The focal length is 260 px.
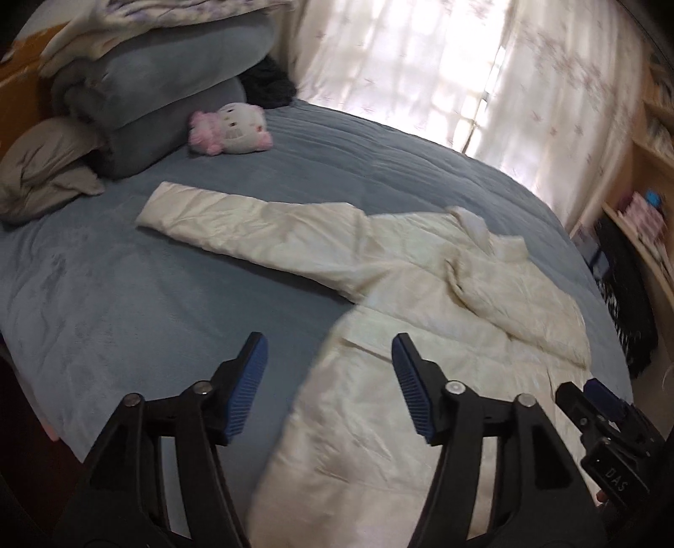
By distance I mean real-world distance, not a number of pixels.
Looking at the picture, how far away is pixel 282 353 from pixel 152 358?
0.176 metres

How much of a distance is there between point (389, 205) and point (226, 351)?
522 mm

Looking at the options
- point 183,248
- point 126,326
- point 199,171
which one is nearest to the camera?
point 126,326

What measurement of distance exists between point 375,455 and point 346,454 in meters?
0.033

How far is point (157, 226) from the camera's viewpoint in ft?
1.297

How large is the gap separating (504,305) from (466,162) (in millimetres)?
1025

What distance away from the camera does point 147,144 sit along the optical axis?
0.549m

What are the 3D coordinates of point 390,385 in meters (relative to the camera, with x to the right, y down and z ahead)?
(0.066, 0.134, 0.276)

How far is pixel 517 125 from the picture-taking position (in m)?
1.155

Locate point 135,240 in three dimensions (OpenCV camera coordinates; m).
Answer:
(-0.377, -0.058, 0.387)

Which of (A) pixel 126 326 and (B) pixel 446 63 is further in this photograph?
(B) pixel 446 63

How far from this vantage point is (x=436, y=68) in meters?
1.123

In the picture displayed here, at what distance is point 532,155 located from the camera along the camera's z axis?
1.222 metres

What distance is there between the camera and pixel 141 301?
12.20 inches

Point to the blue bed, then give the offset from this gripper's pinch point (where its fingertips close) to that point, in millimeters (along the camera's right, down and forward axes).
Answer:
(126, 295), offset (-322, 4, 176)

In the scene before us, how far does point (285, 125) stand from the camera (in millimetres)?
935

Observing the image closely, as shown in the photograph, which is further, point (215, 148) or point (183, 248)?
point (215, 148)

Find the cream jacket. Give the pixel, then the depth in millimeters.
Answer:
[421, 315], 360 millimeters

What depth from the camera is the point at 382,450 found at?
22.2 centimetres

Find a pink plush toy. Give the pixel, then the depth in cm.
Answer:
(229,128), 64.8 cm
